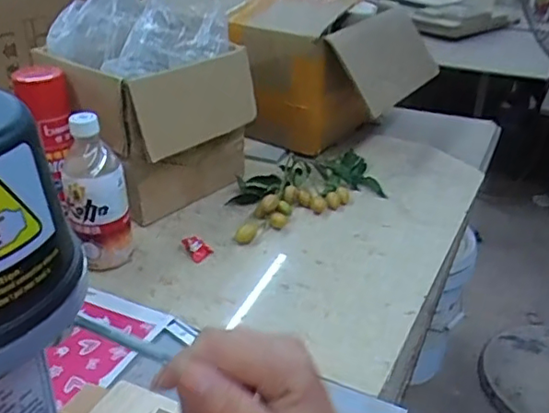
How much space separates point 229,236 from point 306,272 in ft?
0.410

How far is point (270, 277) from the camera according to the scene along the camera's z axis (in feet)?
2.284

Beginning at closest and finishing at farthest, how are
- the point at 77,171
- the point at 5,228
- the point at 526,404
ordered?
the point at 5,228 → the point at 77,171 → the point at 526,404

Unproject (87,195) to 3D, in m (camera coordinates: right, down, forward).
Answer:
(-0.209, -0.012, 0.653)

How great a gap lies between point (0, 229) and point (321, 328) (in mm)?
486

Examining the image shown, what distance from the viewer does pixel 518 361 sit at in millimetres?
1537

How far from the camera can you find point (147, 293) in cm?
66.9

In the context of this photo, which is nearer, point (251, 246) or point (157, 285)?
point (157, 285)

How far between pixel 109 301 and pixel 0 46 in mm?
560

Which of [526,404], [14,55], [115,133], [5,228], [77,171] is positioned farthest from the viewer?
[526,404]

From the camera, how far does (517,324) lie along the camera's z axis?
1652 millimetres

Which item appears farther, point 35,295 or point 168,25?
point 168,25

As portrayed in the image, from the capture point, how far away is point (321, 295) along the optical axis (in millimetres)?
675

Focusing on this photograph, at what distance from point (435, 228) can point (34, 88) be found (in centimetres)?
55.4

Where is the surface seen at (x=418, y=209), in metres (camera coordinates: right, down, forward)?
(0.208, 0.005, 0.840)

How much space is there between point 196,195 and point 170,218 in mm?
71

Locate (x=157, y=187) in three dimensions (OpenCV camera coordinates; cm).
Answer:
(-15.7, -2.5, 77.9)

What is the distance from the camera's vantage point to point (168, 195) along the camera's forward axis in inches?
31.60

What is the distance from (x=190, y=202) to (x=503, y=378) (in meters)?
1.054

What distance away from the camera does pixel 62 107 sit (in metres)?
0.744

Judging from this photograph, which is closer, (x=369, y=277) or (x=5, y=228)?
(x=5, y=228)

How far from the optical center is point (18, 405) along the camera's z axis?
22.5cm

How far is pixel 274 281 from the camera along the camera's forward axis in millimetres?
691
